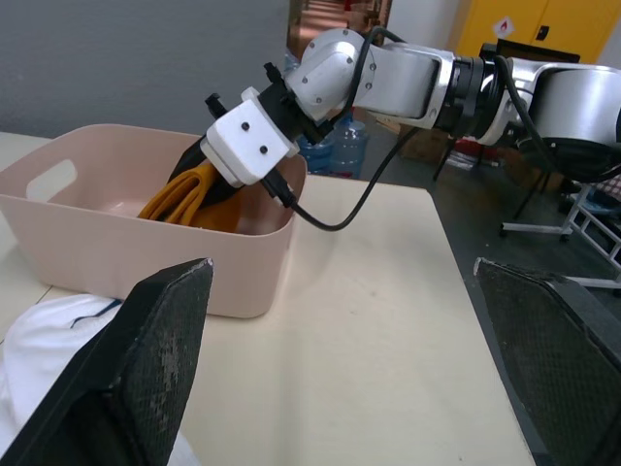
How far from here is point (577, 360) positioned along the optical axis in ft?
0.21

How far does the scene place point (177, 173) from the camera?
0.32 m

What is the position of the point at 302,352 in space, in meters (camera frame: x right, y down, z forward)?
(-0.007, 0.097, 0.305)

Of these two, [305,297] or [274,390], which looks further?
[305,297]

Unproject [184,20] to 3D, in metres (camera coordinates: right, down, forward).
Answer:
(-0.162, -0.271, 0.490)

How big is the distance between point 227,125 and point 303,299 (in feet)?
0.57

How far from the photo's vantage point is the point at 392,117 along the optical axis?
0.31 meters

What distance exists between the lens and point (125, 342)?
0.06 m

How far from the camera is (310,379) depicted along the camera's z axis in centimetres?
28.6

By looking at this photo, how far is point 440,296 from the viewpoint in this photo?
0.38 m

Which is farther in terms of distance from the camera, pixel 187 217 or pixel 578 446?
pixel 187 217

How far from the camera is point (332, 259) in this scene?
411 millimetres

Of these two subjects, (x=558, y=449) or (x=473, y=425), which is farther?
(x=473, y=425)

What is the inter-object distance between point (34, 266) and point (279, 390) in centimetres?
22.7

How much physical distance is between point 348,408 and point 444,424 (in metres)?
0.07

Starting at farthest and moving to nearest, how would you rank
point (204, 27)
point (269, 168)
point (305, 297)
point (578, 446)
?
point (204, 27) → point (305, 297) → point (269, 168) → point (578, 446)

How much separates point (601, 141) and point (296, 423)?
0.29 meters

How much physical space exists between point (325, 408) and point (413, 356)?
9.0 cm

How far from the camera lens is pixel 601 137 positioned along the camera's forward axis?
10.58 inches

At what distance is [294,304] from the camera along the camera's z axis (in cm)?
34.9

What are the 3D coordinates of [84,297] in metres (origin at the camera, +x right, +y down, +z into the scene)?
(-0.189, 0.055, 0.319)

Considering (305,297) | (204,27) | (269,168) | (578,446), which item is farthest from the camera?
(204,27)

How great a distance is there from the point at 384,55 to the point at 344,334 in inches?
8.78
